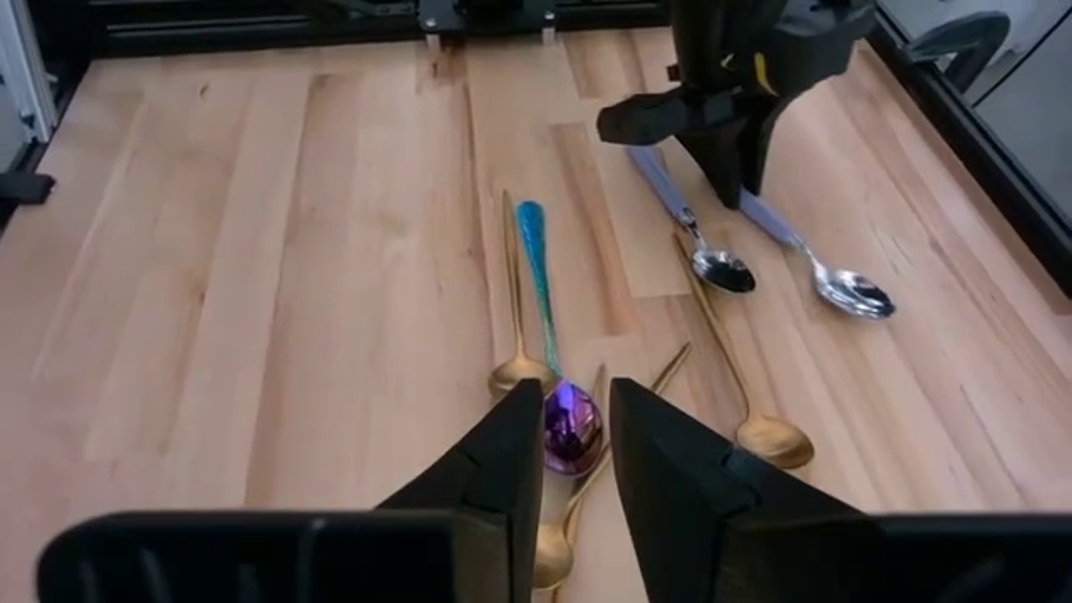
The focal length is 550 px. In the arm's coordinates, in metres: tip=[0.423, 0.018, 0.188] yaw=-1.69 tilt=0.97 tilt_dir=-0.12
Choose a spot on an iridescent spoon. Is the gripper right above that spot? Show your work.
Iridescent spoon: at (572, 417)
Spot straight below the gripper: (552, 560)
Error right in the picture ≈ 0.011 m
Error up in the picture ≈ 0.070 m
Picture right, in the arm's axes = (cos(yaw), sin(yaw)) = (cos(-1.69), sin(-1.69)) = (-0.119, -0.993)
Picture up, in the arm's axes = (-sin(yaw), cos(yaw)) = (0.993, -0.119)
Move = error right × picture right + error up × picture up = 0.011 × (-0.119, -0.993) + 0.070 × (0.993, -0.119) = (0.068, -0.019) m
Goal = tip + move = (0.423, 0.018) + (0.068, -0.019) = (0.491, -0.001) m
Distance to move = √(0.068² + (-0.019)²) = 0.071 m
Lined up (within 0.02 m)? 0.071 ≥ 0.02, so no
